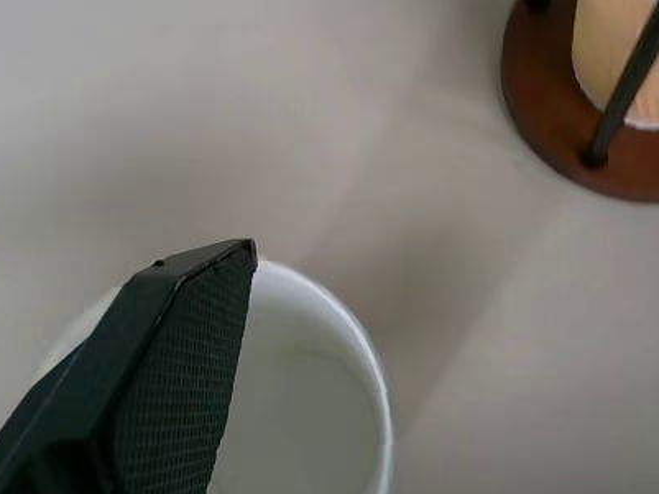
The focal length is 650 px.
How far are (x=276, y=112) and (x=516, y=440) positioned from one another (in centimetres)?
13.7

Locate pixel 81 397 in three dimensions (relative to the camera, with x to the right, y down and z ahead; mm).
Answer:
(-23, 14, 65)

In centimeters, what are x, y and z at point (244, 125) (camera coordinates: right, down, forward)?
(-3.0, -4.4, 23.5)

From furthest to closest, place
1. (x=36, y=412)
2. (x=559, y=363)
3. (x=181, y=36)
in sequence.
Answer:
(x=181, y=36), (x=559, y=363), (x=36, y=412)

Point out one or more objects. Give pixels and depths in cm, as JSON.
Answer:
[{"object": "cup", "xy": [304, 465], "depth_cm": 19.7}]

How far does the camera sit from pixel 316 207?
223 mm

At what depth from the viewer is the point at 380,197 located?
8.67 inches

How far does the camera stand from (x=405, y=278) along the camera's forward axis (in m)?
0.212

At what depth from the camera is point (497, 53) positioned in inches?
8.94

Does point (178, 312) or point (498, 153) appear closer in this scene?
point (178, 312)

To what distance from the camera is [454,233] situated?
0.213m

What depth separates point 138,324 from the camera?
2.85 inches

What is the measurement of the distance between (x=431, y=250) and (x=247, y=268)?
4.72 inches

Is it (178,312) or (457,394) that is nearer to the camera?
(178,312)

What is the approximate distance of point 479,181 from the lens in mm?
216

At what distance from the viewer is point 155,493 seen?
0.233 ft

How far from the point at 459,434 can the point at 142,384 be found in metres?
0.146

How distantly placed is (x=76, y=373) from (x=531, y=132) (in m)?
0.181
